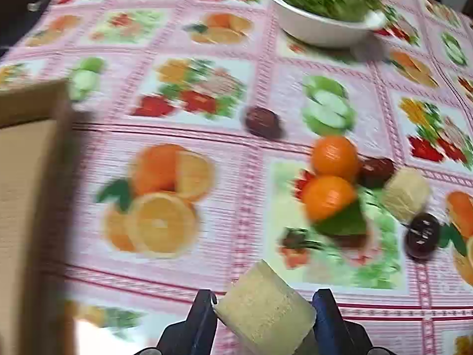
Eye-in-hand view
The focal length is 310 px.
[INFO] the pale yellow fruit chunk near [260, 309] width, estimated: 0.033 meters
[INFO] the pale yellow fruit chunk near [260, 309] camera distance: 0.106 meters
